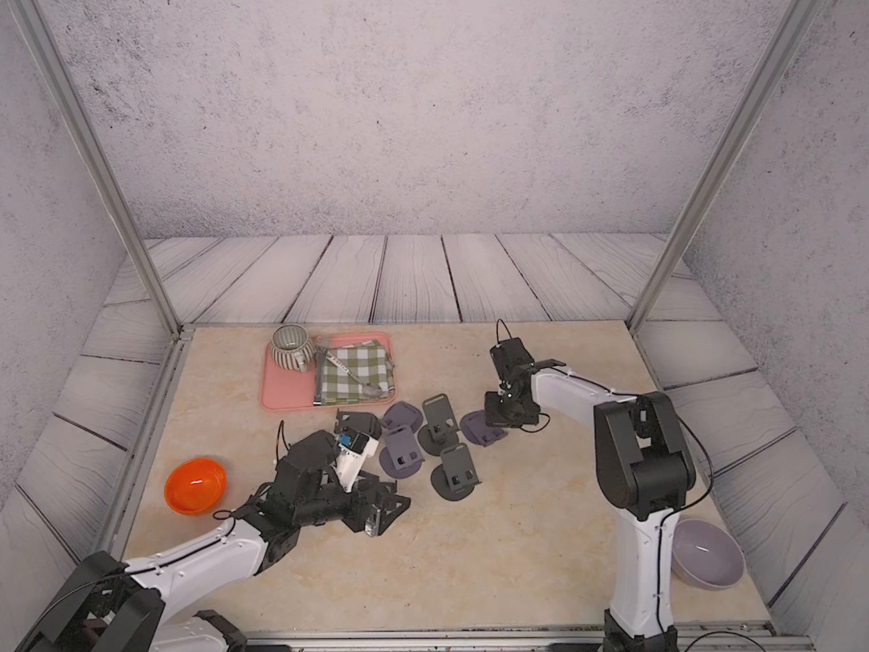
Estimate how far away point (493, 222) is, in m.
1.059
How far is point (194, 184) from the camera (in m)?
0.988
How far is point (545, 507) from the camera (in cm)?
93.0
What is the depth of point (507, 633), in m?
0.809
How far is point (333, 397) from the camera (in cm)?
106.8
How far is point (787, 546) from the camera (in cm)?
81.7
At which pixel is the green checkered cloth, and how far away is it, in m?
(370, 362), 1.144 m
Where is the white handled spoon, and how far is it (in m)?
(374, 390), 1.078 m
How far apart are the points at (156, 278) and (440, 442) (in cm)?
76.1
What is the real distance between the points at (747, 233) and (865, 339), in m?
0.297
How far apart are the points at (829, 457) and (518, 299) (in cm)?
65.8
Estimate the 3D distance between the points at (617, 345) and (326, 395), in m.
0.728
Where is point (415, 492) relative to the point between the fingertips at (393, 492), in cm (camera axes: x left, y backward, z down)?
-4.5, -12.9, 3.5
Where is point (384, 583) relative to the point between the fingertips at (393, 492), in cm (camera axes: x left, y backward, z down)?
1.5, -2.0, 16.2
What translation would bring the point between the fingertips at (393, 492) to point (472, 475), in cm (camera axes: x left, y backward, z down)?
-15.1, -9.7, -0.7
